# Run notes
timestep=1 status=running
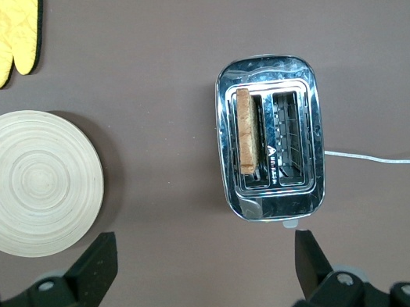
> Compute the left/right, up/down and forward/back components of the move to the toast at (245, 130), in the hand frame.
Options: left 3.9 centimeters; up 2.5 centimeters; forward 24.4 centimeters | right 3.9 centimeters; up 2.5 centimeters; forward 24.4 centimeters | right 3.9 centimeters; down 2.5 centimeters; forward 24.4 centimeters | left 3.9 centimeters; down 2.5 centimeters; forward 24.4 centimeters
right 3.9 centimeters; up 2.5 centimeters; forward 24.4 centimeters
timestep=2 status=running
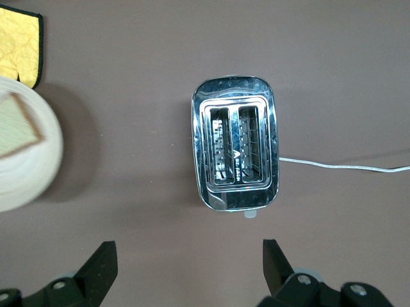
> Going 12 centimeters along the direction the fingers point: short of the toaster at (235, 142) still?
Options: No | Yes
Yes
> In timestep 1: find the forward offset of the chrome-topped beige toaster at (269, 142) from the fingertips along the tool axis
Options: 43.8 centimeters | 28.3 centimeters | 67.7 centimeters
28.3 centimeters
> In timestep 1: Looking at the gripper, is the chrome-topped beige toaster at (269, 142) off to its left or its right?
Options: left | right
right
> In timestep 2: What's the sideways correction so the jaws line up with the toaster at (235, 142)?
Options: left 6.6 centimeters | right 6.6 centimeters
right 6.6 centimeters
